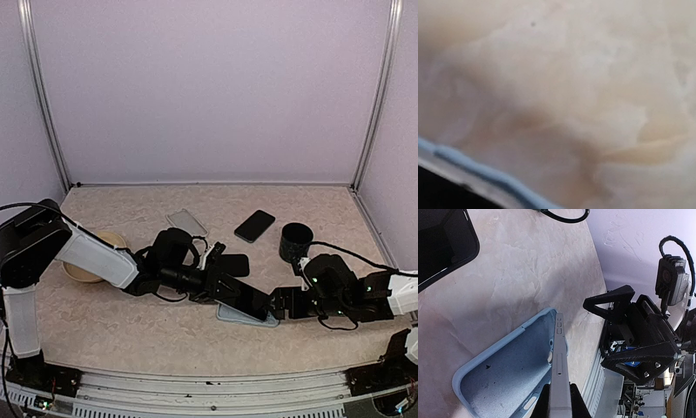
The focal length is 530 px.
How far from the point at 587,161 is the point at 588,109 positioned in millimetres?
16

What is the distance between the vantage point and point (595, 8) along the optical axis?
6.51 inches

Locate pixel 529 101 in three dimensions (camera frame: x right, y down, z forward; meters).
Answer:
(-0.009, -0.001, 0.165)

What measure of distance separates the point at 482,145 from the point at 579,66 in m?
0.04

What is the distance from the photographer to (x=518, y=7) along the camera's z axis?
0.17 m

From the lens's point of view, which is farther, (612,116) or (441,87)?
(441,87)

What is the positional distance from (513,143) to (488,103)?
1.6 cm

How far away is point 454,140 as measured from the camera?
0.556 feet

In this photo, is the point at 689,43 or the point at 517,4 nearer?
the point at 689,43

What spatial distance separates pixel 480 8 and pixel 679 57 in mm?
69

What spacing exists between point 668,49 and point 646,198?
0.04 metres

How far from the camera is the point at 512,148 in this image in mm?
163

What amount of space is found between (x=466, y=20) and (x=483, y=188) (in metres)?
0.08

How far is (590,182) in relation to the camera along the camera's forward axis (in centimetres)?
15.3

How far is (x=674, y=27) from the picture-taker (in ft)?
0.51

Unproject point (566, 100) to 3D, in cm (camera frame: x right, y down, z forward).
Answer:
(0.3, -0.1, 16.1)

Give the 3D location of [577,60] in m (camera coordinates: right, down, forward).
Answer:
(0.006, -0.014, 0.163)

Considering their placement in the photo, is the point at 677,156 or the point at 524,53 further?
the point at 524,53

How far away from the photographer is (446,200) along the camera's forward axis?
120 millimetres

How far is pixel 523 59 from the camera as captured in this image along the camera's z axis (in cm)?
16.9

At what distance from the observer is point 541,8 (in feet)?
0.56
